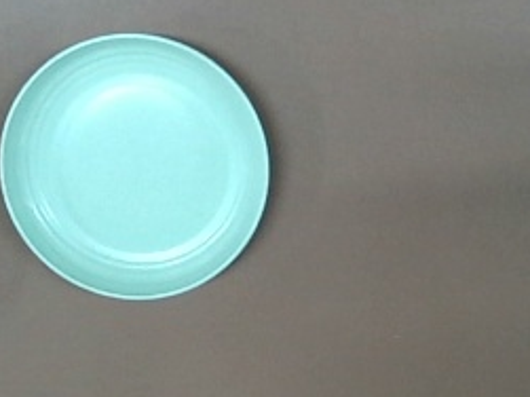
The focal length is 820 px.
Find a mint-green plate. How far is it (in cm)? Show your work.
Position in the image: (134, 144)
Opposite edges: (1, 166), (269, 166)
Apparent span = 269 − 1 = 268 px
Physical span ≈ 19.7 cm
Distance from the camera = focal length × physical span / apparent span = 820 × 19.7 / 268 = 60.3 cm
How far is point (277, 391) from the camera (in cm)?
65.7
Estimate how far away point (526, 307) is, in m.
0.636
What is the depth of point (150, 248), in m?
0.629
